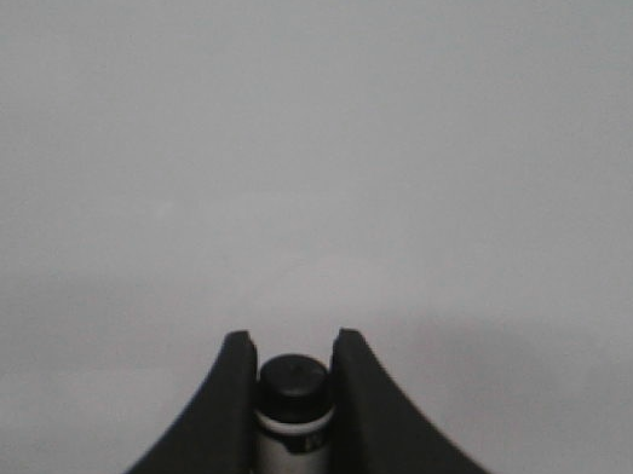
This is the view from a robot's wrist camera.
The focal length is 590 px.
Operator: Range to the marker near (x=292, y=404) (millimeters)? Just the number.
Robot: 104
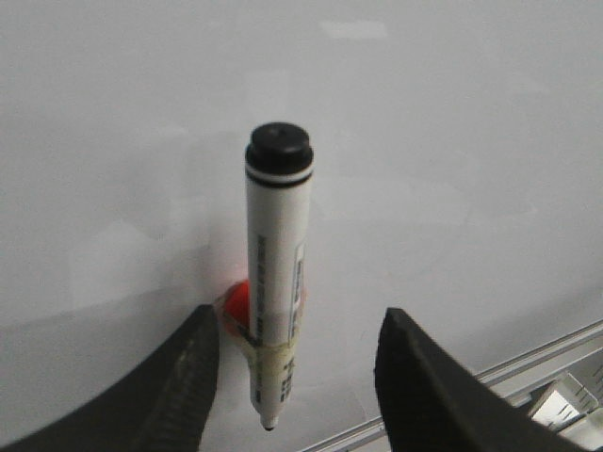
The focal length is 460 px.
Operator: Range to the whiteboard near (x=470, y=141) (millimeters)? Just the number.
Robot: 175
